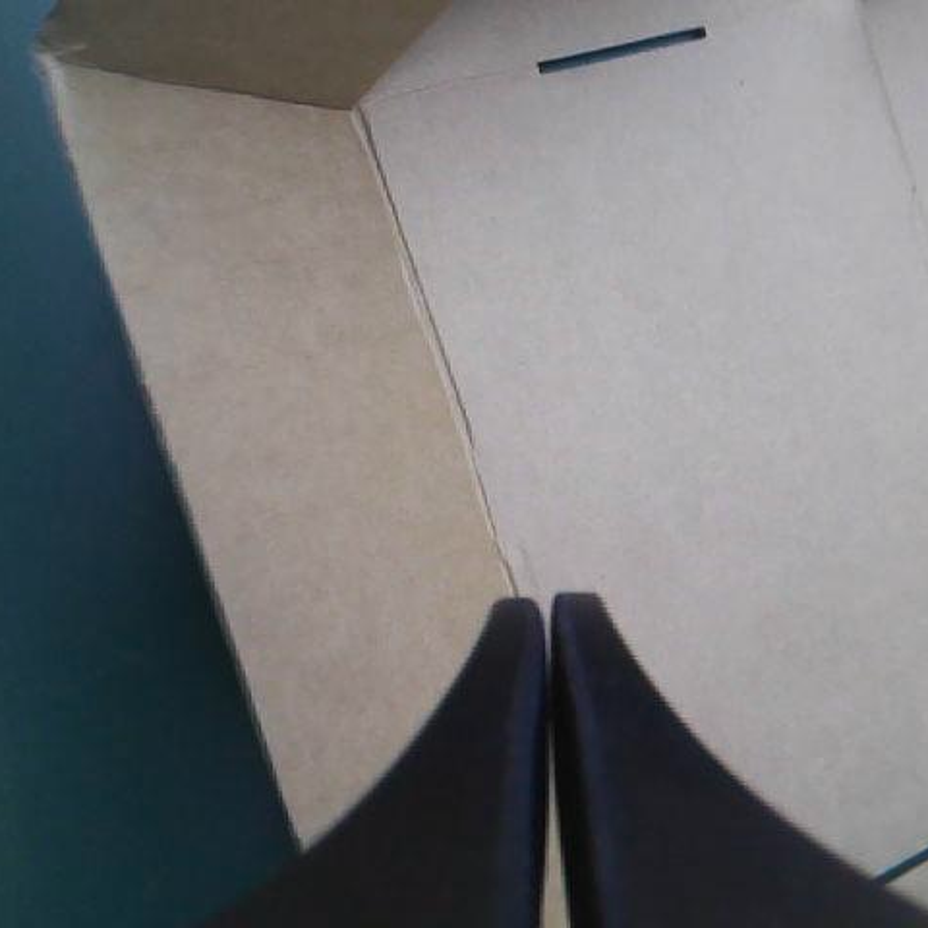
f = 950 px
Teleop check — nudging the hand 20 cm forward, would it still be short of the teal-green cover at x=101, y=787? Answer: Nope.
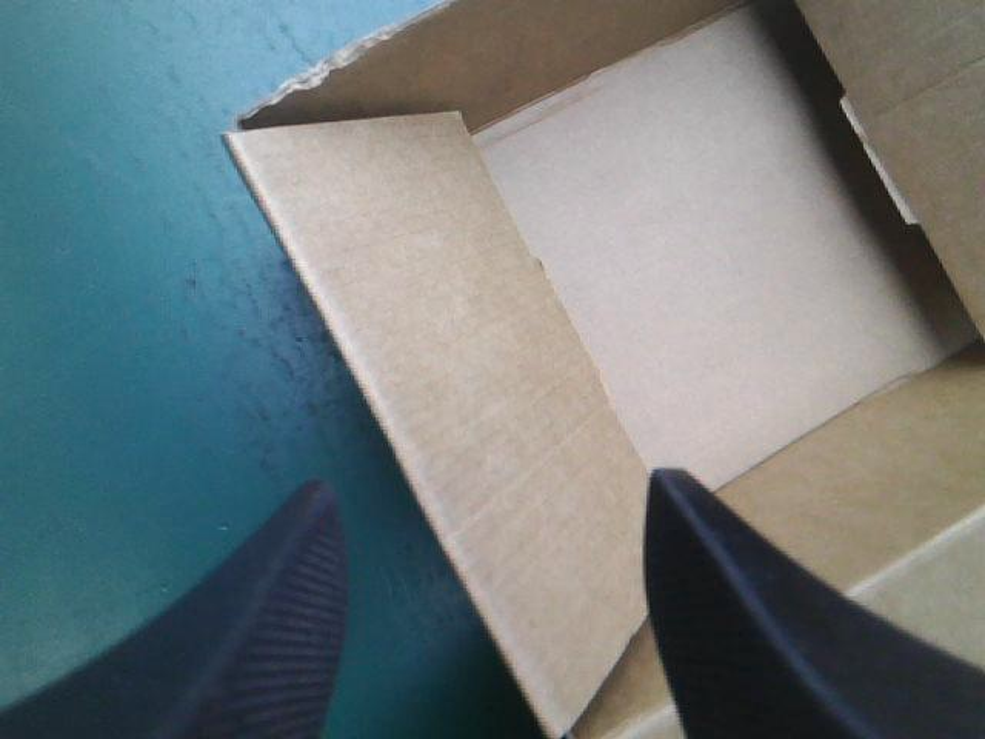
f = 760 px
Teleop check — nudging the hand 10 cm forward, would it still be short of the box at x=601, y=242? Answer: Yep.
